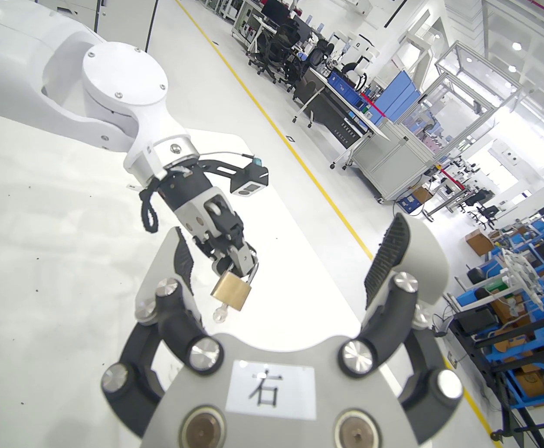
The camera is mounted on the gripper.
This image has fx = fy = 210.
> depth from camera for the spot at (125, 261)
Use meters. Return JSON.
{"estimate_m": 0.34}
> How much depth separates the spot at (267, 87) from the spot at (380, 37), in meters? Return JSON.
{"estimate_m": 0.87}
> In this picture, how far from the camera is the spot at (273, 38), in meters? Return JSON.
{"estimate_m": 3.71}
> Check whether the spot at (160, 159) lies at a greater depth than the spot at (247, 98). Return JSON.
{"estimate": false}
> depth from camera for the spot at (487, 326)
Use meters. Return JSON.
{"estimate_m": 1.56}
